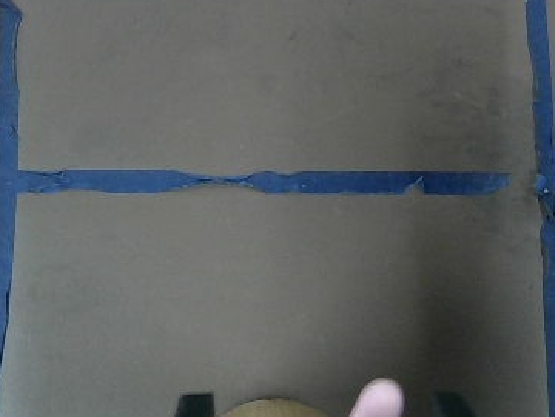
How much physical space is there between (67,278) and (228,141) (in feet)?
0.294

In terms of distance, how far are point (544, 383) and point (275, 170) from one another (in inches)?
5.79

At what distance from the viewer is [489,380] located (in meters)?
0.308

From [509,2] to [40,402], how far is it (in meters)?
0.269

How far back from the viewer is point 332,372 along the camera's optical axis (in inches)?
11.97

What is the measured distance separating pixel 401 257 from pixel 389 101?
0.069 meters

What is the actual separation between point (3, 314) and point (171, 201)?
0.273 feet

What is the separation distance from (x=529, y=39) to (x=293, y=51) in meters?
0.109

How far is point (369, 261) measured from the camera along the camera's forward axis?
30.9 centimetres

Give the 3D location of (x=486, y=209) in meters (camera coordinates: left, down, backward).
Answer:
(-0.092, 0.000, -0.314)

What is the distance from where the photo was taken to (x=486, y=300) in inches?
12.24

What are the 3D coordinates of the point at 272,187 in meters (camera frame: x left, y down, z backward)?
(0.002, -0.009, -0.309)

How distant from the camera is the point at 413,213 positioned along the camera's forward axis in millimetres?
312

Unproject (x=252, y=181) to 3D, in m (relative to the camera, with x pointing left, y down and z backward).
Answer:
(0.011, -0.012, -0.309)

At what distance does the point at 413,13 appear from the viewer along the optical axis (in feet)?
1.052

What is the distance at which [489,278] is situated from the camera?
0.312 meters

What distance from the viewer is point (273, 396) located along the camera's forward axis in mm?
302

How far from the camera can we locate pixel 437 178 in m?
0.314
